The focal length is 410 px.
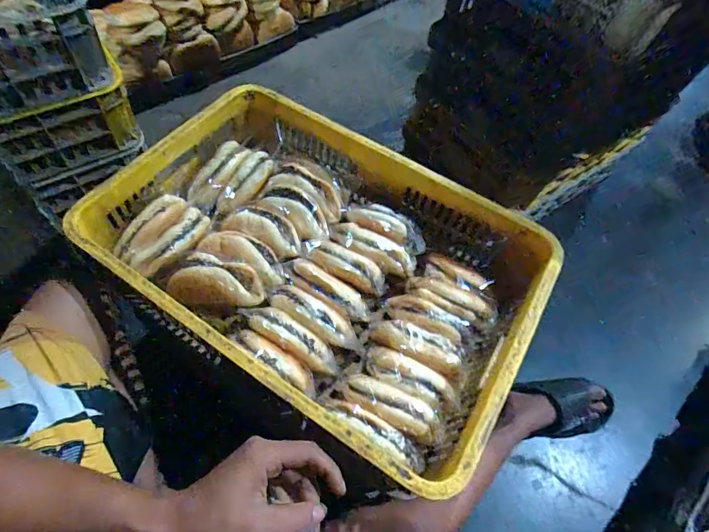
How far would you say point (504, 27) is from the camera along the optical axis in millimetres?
904

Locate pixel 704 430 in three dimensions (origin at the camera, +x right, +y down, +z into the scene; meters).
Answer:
(0.698, 0.329, 0.882)

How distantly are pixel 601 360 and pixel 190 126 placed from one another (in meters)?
1.204

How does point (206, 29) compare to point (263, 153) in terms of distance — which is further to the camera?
point (206, 29)

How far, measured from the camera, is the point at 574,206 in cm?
125.9

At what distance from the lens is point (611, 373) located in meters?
1.170

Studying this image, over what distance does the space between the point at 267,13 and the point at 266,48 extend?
0.103 meters

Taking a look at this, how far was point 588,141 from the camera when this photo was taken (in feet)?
3.423

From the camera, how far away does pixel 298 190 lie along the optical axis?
27.27 inches

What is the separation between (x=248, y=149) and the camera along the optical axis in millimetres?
739

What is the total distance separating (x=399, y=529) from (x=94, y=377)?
1.500ft

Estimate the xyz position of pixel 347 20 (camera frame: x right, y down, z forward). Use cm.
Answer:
(-3.3, -93.3, 155.4)

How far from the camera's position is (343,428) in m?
0.444

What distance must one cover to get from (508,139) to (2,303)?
3.947ft

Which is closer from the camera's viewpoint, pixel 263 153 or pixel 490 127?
pixel 263 153

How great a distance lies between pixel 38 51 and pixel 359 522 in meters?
0.813

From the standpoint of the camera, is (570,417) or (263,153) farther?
(570,417)

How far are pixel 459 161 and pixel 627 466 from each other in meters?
0.815

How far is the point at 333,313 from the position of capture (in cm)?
58.8

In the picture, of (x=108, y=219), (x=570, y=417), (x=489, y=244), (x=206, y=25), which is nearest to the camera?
(x=108, y=219)

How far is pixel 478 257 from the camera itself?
2.424 ft

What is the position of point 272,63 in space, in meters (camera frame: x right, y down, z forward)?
(-0.302, -0.735, 1.464)

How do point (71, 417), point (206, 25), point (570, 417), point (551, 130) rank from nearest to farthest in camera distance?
1. point (71, 417)
2. point (570, 417)
3. point (551, 130)
4. point (206, 25)
